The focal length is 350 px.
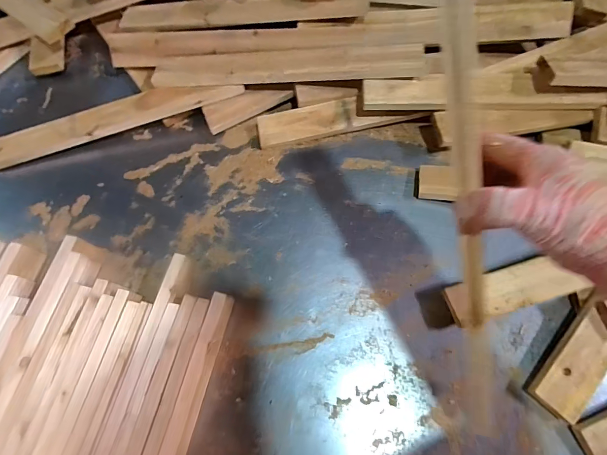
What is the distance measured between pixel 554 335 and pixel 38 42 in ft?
3.505

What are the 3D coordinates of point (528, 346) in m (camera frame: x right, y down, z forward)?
(0.339, 0.180, 0.528)

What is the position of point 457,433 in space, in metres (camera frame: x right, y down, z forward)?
(0.216, 0.287, 0.488)

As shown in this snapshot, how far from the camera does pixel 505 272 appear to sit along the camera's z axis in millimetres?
523

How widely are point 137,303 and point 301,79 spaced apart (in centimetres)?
45.7

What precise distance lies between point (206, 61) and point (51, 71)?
33.8cm

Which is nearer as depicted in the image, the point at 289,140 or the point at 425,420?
the point at 425,420

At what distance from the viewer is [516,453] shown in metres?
0.476

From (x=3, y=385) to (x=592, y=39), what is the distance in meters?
1.114

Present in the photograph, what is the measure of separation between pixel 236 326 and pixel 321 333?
131mm

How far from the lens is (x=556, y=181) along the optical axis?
0.251 meters

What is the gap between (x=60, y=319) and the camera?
498 mm

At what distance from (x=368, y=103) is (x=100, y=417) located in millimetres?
614

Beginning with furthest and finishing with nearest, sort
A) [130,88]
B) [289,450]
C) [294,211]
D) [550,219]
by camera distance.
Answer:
[130,88] → [294,211] → [289,450] → [550,219]

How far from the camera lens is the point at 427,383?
1.678 ft

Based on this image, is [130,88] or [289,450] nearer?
[289,450]

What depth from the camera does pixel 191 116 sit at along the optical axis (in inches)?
27.54

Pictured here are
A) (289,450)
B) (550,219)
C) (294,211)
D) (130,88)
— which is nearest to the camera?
(550,219)

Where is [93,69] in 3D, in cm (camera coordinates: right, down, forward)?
(-45.4, -34.1, 75.5)

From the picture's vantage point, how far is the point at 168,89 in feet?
2.124

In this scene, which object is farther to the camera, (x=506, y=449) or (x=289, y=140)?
(x=289, y=140)

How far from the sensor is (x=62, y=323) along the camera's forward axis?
49.5 centimetres

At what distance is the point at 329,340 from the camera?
532 mm
